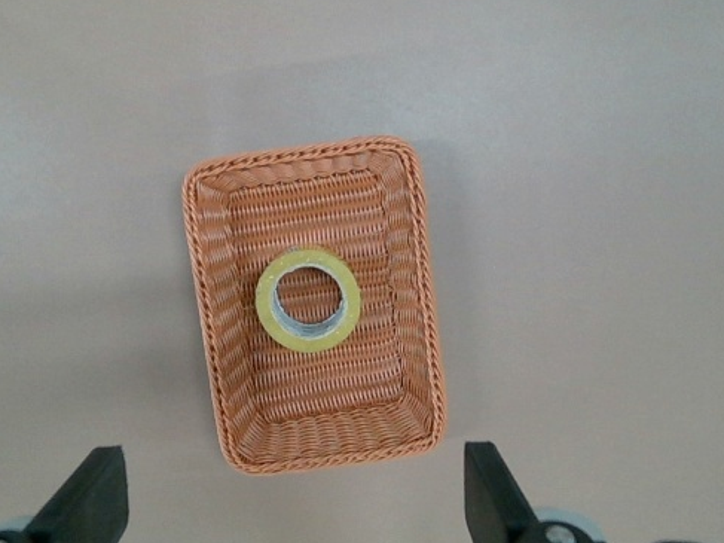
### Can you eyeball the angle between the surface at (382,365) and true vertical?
89 degrees

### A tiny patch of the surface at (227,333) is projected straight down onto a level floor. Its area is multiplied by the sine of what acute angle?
23 degrees

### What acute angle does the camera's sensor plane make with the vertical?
80 degrees

